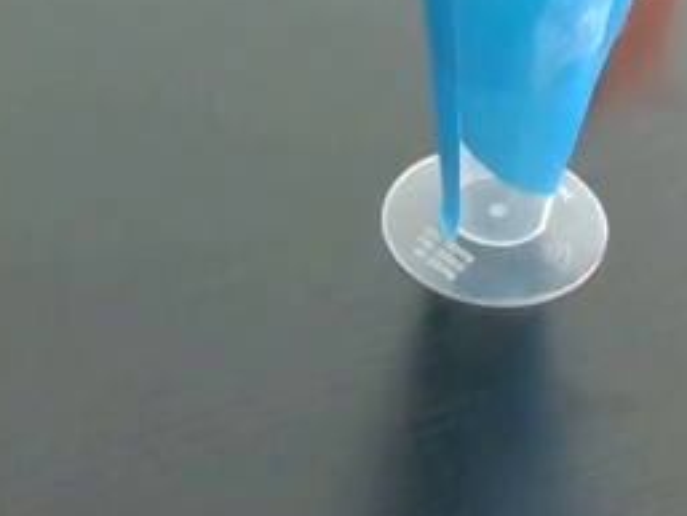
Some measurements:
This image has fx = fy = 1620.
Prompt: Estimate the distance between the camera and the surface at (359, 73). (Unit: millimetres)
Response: approx. 431 millimetres

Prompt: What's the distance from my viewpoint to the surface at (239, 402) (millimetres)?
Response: approx. 344 millimetres

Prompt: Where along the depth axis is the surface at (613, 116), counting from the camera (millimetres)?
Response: approx. 416 millimetres

